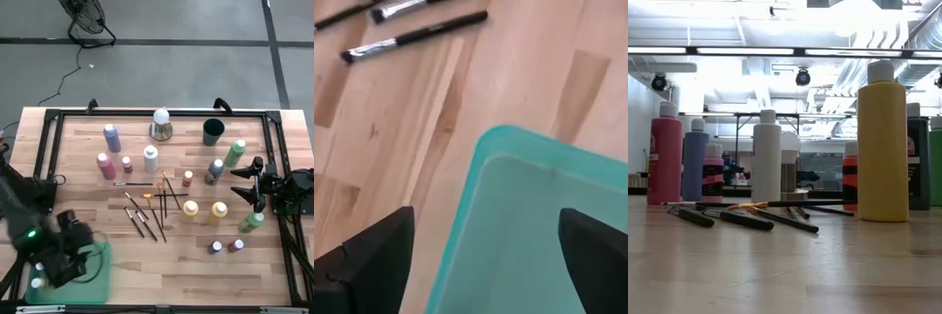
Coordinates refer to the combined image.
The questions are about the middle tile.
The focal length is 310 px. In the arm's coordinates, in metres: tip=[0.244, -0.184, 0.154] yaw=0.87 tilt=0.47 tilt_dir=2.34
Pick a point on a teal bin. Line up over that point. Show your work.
Teal bin: pixel (526, 245)
Going straight down, the gripper lands at: (461, 216)
Error right in the picture ≈ 0.054 m
Error up in the picture ≈ -0.024 m
Picture right, in the arm's axes = (cos(yaw), sin(yaw)) = (cos(0.87), sin(0.87)) = (0.645, 0.764)
Picture up, in the arm's axes = (-sin(yaw), cos(yaw)) = (-0.764, 0.645)
Move = error right × picture right + error up × picture up = 0.054 × (0.645, 0.764) + (-0.024) × (-0.764, 0.645) = (0.053, 0.026) m
Goal = tip + move = (0.244, -0.184) + (0.053, 0.026) = (0.297, -0.158) m
Length of the move = √(0.053² + 0.026²) = 0.059 m
Lined up before moving (within 0.02 m)? 0.059 ≥ 0.02, so no
